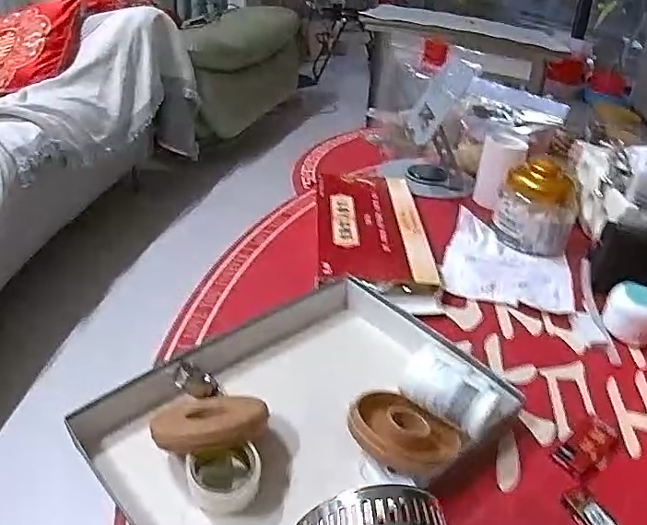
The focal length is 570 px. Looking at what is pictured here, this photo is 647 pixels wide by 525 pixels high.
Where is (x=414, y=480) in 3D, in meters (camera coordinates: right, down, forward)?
(0.060, 0.144, 0.353)

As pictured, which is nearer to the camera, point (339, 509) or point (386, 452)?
point (339, 509)

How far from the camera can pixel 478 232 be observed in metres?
0.705

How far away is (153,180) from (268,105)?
0.644m

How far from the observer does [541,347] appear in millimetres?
524

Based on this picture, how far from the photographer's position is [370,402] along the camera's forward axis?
1.332ft

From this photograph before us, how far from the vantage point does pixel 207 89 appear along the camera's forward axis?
180.1 cm

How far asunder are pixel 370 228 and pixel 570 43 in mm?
3648

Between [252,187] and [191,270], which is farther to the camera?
[252,187]

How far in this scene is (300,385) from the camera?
0.456m

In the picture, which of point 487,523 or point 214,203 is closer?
point 487,523

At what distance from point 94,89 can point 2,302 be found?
0.579 m

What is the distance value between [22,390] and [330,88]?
2.490 meters

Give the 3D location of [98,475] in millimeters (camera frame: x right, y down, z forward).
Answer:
(-158, 136, 347)

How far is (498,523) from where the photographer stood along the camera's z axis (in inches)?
13.76

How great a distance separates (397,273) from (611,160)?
0.341 metres

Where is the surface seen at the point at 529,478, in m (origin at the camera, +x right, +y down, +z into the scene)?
(0.156, 0.158, 0.385)

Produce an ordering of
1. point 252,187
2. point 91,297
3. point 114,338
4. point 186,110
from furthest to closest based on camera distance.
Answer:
1. point 252,187
2. point 186,110
3. point 91,297
4. point 114,338

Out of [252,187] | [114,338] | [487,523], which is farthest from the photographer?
[252,187]

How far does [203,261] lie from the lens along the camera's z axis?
4.813 ft

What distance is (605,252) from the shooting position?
0.589m

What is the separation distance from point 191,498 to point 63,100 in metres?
1.188

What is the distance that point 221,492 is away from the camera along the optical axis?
32.8 centimetres
